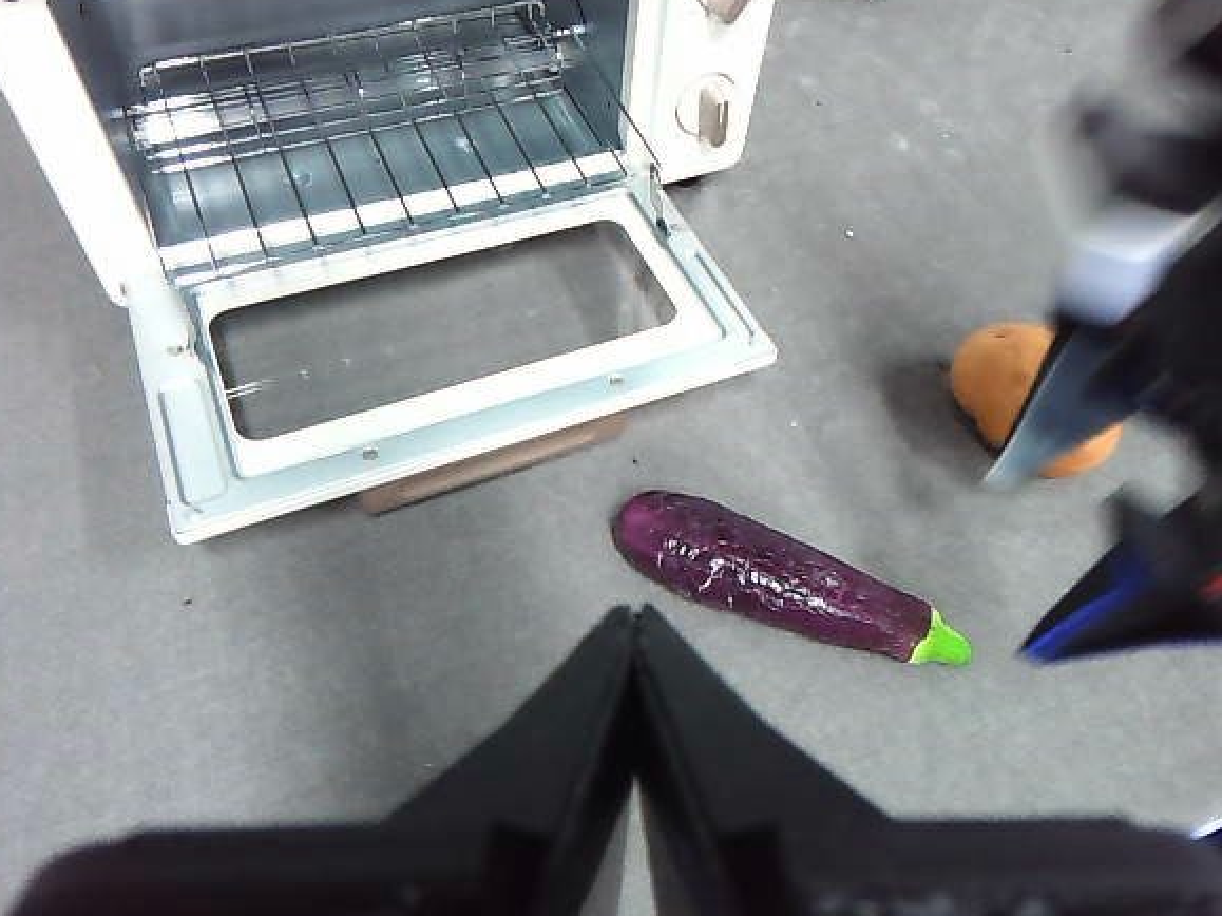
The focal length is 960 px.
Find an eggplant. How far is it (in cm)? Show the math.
Location: (775, 575)
Edges: (618, 512), (948, 664)
Span in the image = √((948 − 618)² + (664 − 512)²) = 363 px
True span ≈ 16.8 cm
Distance = focal length × true span ÷ span in the image = 960 × 16.8 ÷ 363 = 44.4 cm
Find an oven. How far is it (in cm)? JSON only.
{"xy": [689, 22], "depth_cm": 49.1}
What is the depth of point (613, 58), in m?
0.531
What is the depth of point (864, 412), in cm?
52.6
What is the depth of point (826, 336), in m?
0.556
